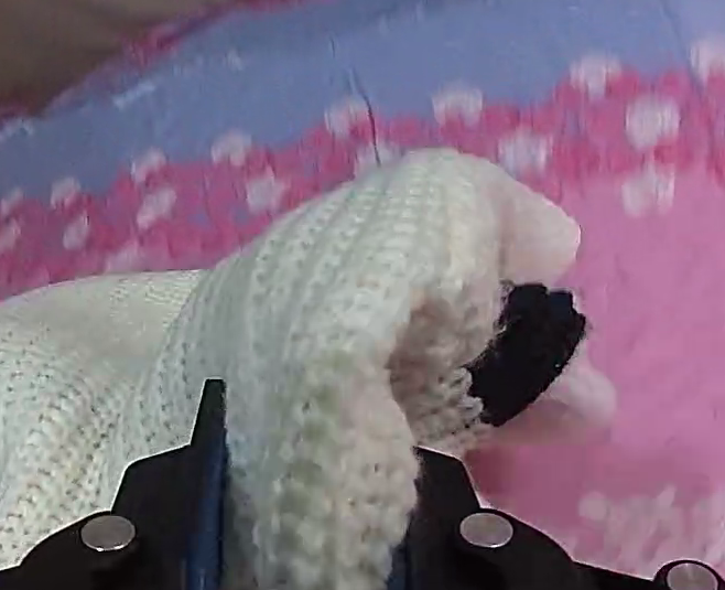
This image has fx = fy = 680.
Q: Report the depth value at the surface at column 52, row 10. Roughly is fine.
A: 697mm from the camera.
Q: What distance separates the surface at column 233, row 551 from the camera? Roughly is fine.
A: I'd estimate 94mm.
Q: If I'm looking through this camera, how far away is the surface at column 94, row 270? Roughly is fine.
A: Estimated at 544mm.
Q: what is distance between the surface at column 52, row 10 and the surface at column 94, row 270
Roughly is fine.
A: It comes to 378mm.
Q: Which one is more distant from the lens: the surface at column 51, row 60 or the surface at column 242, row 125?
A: The farther one is the surface at column 51, row 60.
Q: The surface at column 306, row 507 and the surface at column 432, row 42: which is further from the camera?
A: The surface at column 432, row 42 is further.
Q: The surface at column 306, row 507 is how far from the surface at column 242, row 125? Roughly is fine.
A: The distance is about 545mm.
